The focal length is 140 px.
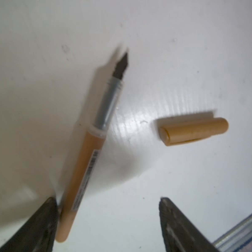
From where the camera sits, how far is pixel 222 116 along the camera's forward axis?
0.421 ft

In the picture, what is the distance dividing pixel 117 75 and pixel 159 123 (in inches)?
1.79

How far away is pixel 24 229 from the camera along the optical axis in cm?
6.1

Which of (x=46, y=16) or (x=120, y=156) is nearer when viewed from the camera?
(x=46, y=16)

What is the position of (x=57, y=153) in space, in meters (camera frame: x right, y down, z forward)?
(-0.041, 0.015, 0.079)

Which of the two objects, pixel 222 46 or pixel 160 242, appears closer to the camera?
pixel 222 46

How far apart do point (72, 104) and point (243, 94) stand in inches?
5.44

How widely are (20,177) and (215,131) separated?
13.7 cm

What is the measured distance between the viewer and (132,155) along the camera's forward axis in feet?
0.341

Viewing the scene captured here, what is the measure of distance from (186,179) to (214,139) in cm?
4.2

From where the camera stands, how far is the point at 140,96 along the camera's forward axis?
0.089 m

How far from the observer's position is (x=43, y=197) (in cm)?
8.5

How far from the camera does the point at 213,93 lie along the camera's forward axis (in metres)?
0.114

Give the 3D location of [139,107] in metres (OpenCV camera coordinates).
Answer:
(0.008, -0.011, 0.092)

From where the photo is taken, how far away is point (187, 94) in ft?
0.341

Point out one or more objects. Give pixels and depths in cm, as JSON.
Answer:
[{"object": "brown cap", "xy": [193, 130], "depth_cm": 10.7}]

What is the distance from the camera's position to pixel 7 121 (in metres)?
0.063

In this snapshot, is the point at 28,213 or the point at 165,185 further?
the point at 165,185
